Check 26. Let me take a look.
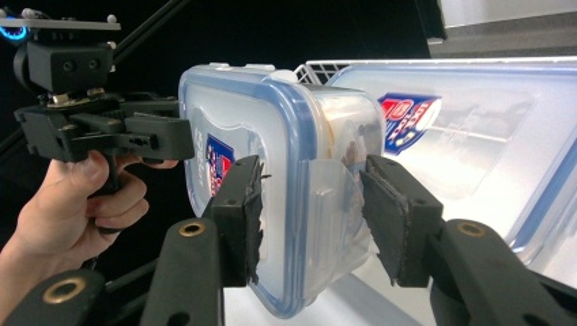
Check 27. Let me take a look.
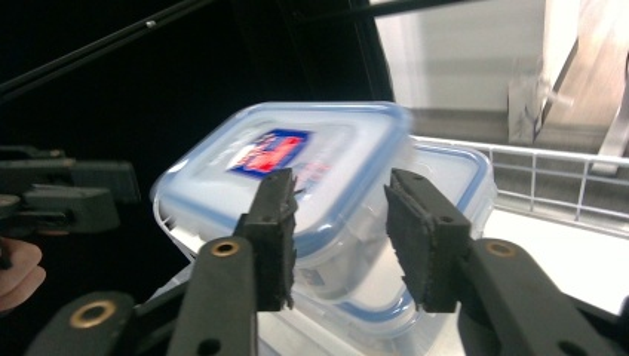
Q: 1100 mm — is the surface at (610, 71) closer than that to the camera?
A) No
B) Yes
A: A
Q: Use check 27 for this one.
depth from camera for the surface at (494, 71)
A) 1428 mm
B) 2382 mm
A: A
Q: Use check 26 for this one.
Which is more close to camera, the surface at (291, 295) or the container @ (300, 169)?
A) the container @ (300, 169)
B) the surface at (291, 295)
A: A
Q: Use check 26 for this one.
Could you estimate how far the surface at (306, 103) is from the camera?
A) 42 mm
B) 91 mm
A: B
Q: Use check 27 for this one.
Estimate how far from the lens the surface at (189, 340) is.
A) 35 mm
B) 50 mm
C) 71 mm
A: B
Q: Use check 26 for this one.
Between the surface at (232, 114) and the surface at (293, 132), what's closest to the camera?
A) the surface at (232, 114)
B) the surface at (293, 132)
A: B
